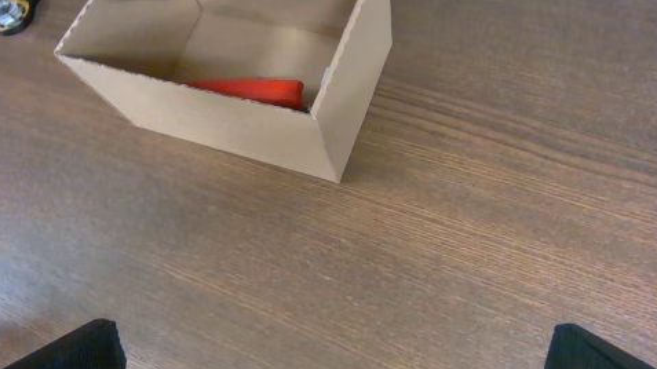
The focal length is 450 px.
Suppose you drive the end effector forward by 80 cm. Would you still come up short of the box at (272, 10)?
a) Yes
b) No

b

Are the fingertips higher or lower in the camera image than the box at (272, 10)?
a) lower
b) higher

a

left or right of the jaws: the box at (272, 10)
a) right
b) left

b

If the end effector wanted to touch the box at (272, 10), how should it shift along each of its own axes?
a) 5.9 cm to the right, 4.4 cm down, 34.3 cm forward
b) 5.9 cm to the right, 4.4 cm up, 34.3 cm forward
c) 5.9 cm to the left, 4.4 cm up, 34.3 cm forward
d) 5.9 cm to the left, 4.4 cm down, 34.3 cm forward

c

